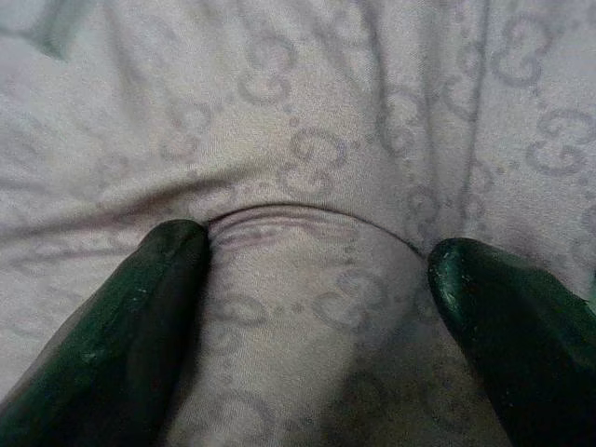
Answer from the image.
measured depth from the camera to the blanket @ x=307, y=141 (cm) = 8.7
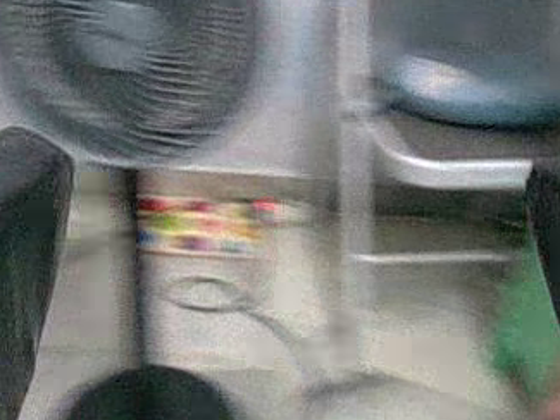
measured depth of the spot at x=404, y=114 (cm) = 104.9
